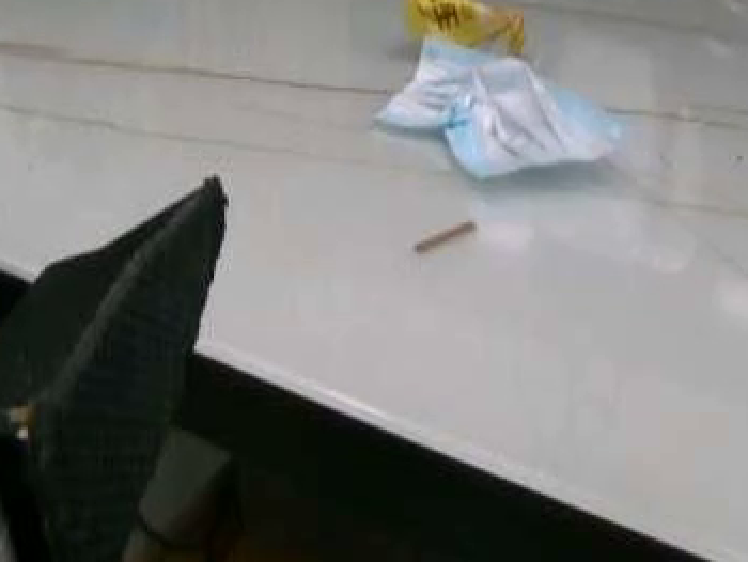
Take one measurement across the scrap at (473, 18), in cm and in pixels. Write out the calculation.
Real span ≈ 8.7 cm
Endpoints: (404, 7), (523, 27)
Span in the image = √((523 − 404)² + (27 − 7)²) = 121 px
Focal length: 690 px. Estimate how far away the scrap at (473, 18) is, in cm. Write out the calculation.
Depth = focal length × real span ÷ span in the image = 690 × 8.7 ÷ 121 = 49.6 cm
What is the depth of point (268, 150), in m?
0.36
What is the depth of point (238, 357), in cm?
23.2
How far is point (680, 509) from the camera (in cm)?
19.4
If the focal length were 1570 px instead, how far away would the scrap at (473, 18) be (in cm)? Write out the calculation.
Depth = focal length × real span ÷ span in the image = 1570 × 8.7 ÷ 121 = 112.9 cm
